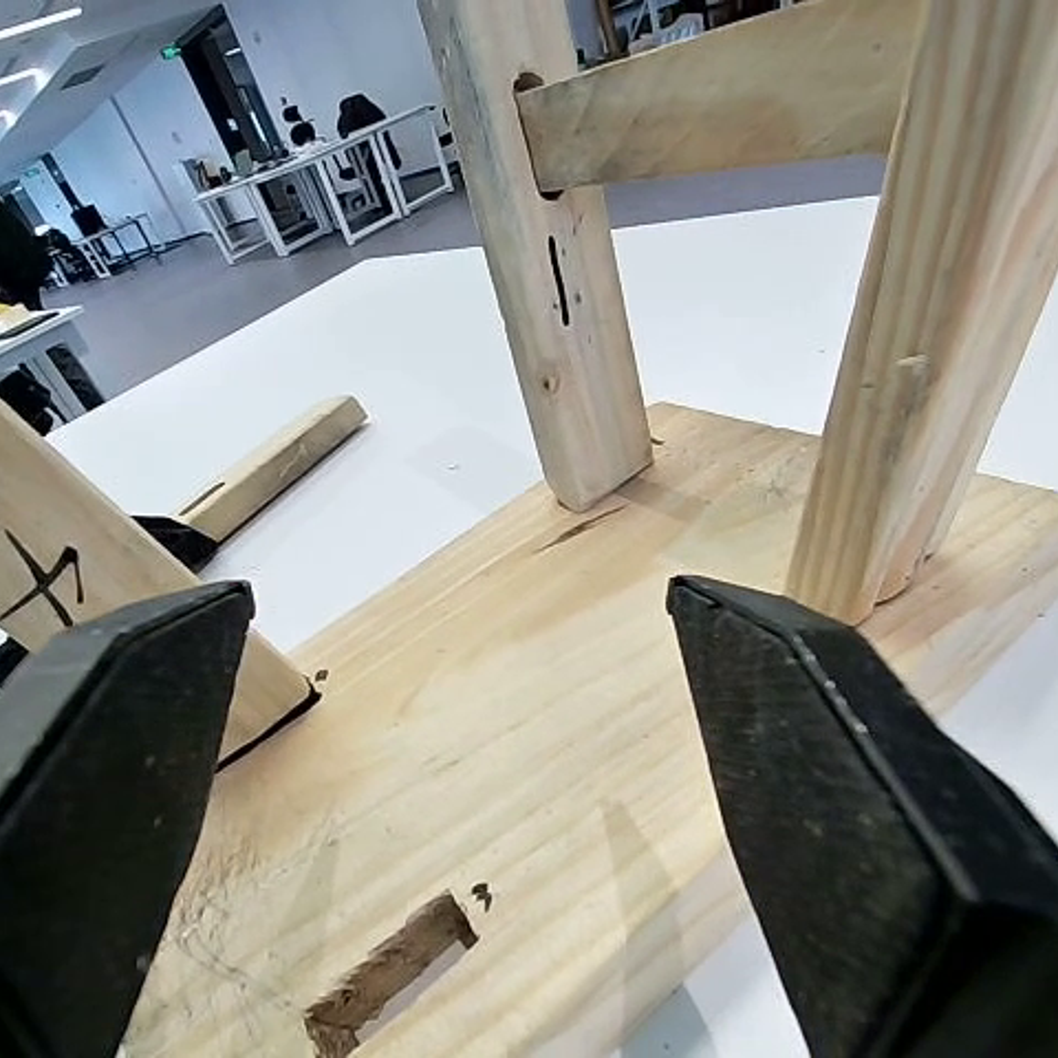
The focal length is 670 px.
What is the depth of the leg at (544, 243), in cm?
18.9
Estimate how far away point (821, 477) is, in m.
0.138
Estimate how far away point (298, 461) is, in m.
0.393
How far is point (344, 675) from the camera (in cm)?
20.3
